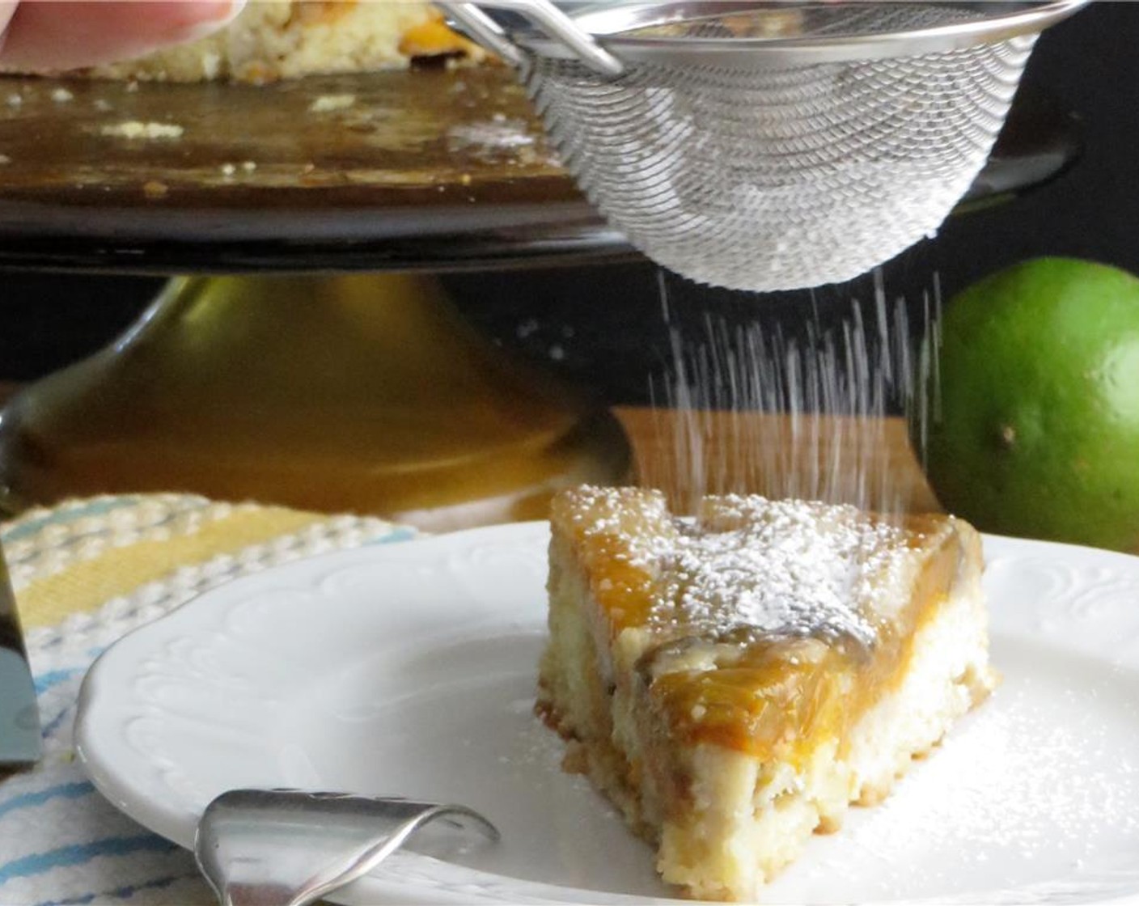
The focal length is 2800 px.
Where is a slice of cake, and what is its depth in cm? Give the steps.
Position in the image: (753, 666)
Edges: (538, 703), (985, 628)
Apparent size = sqrt((985 - 538)**2 + (703 - 628)**2) = 453 px
Actual size ~ 8.0 cm
Depth = focal length * actual size / apparent size = 2800 * 8.0 / 453 = 49.4 cm
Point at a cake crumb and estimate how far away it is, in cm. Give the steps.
Position in the image: (142, 130)
Edges: (99, 130), (184, 130)
Apparent size = 184 - 99 = 85 px
Actual size ~ 2.0 cm
Depth = focal length * actual size / apparent size = 2800 * 2.0 / 85 = 65.9 cm
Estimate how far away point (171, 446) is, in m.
0.681
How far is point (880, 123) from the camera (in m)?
0.533
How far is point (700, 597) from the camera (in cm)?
49.2
